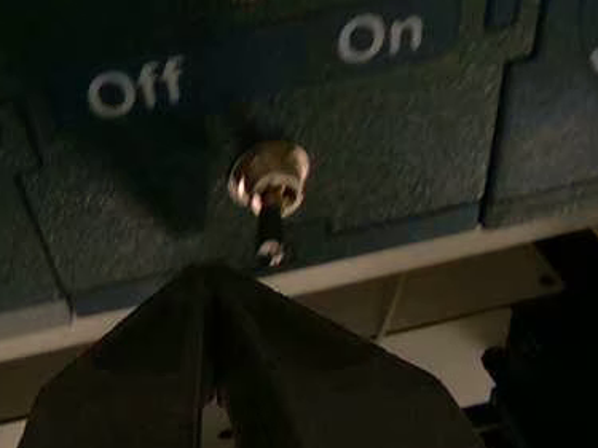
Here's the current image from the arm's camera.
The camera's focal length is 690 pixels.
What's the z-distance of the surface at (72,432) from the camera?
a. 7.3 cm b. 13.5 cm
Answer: a
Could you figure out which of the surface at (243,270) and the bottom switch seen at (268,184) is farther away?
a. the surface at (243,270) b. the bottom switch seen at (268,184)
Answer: a
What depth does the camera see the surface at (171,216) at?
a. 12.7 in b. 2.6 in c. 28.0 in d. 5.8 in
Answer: d
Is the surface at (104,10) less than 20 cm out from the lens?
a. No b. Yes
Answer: b
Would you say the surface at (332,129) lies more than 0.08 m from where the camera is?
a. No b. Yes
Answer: b
